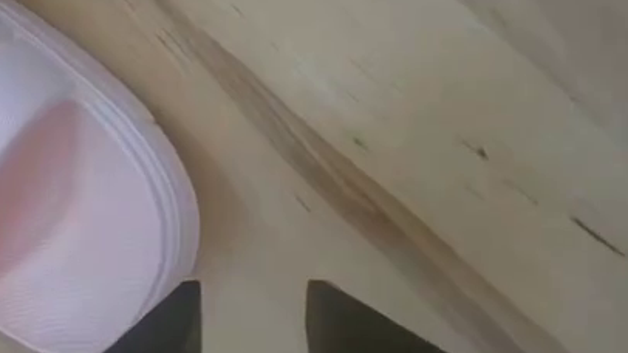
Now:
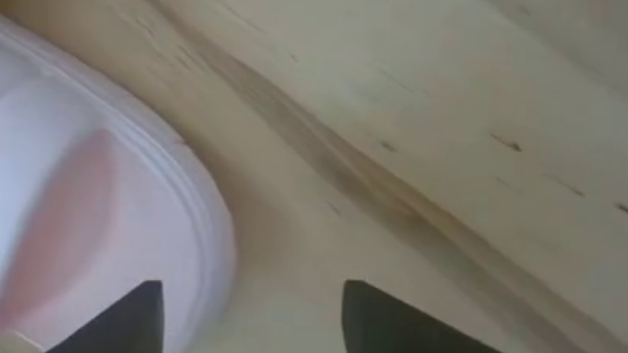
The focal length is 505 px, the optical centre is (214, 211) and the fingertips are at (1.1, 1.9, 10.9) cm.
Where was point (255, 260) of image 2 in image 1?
[214, 243]
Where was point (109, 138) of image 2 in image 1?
[78, 109]
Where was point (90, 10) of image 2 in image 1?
out of view
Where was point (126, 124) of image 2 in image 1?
[97, 97]
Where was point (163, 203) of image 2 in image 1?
[128, 180]
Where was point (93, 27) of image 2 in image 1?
out of view
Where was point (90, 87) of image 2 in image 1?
[63, 55]
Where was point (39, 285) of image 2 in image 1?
out of view
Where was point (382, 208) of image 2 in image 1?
[348, 203]
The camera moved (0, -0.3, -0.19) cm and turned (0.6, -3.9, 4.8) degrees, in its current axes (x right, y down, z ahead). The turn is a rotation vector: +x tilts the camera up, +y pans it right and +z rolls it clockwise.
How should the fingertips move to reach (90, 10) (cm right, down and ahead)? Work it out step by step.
Match in image 1: out of view, so can't triangulate
Estimated depth ≈ 16.4 cm
Right of the camera = (x − centre x) × depth / focal length = (90 − 214) × 16.4 / 505 = -4.0 cm
Down from the camera = (y − centre y) × depth / focal length = (10 − 211) × 16.4 / 505 = -6.5 cm
From the fingertips = (right, down, depth) − fingertips = (-4.0, -6.5, 16.4) − (1.1, 1.9, 10.9) = (-5.1, -8.4, 5.5) cm
If I closed now, would that point be between the fingertips? no
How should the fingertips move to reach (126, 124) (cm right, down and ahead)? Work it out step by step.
Match in image 1: (97, 97)
Lens distortion: small
Without the rotation = (97, 97) rotated by (-0.6, 3.9, -4.8) degrees = (124, 113)
Parallax in y = 113 − 124 = -11 px
Pixels from centre = 113 − 211 = -98 px
Depth = (focal length × move down − pixels from centre × move ahead) / parallax = (505 × (-0.3) − (-98) × (-0.19)) / (-11) = (-151.5 − 18.62) / (-11) = -170.12 / (-11) = 15.5 cm
Right of the camera = (x − centre x) × depth / focal length = (126 − 214) × 15.5 / 505 = -2.7 cm
Down from the camera = (y − centre y) × depth / focal length = (124 − 211) × 15.5 / 505 = -2.7 cm
From the fingertips = (right, down, depth) − fingertips = (-2.7, -2.7, 15.5) − (1.1, 1.9, 10.9) = (-3.8, -4.6, 4.6) cm
If I closed now, would that point be between the fingertips? no
